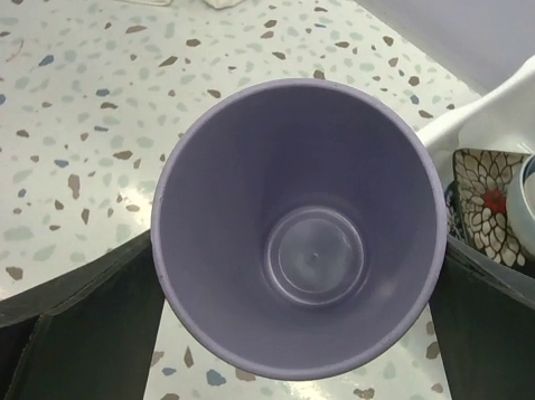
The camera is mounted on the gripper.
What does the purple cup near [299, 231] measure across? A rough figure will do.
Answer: approximately 8 cm
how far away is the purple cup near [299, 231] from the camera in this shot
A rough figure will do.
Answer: approximately 20 cm
